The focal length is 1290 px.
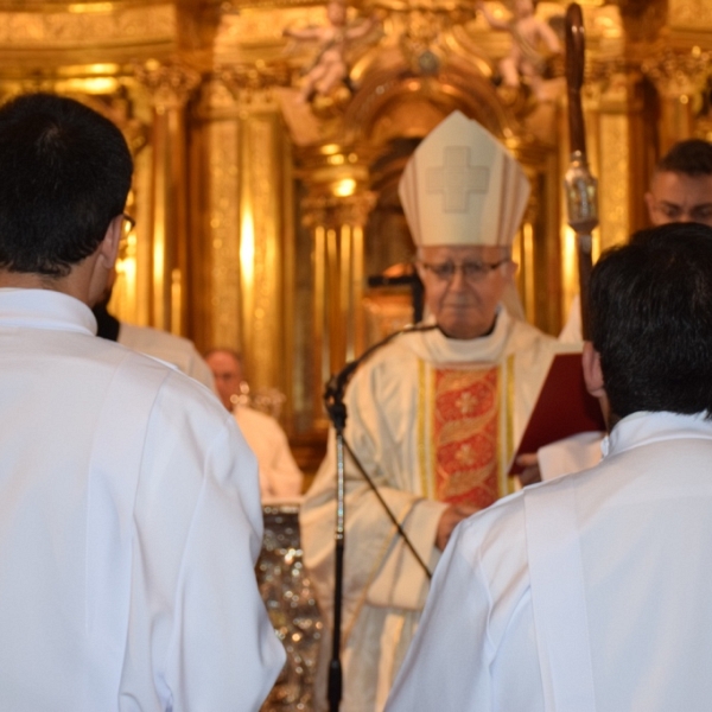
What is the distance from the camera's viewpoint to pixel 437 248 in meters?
4.35

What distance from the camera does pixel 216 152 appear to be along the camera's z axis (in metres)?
10.1

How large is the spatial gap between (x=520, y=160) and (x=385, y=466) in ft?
18.8

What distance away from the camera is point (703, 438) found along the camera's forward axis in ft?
6.25

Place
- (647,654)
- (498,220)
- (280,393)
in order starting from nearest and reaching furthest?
(647,654) < (498,220) < (280,393)

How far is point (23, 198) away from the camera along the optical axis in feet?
6.79

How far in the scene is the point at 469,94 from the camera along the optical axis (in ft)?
31.3

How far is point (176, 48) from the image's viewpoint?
962cm

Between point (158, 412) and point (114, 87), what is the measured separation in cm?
846

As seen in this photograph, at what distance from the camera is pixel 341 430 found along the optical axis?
12.0 ft

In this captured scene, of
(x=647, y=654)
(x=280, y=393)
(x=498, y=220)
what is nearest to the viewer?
(x=647, y=654)

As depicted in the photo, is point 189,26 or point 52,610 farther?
point 189,26

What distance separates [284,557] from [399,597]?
1.23m

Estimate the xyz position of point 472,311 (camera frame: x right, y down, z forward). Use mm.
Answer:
(383, -146, 4230)

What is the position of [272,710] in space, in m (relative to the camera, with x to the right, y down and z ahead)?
(-0.34, 1.44, 5.23)

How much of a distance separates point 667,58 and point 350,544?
653 centimetres

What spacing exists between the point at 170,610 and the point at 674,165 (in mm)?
2845

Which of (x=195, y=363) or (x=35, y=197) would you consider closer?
(x=35, y=197)

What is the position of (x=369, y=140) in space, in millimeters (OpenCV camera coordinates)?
(102, -1604, 9609)

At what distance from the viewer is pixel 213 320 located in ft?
32.6

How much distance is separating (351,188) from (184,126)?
1.41 m

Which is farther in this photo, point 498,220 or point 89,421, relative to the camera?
point 498,220

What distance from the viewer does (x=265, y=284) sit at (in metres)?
9.88
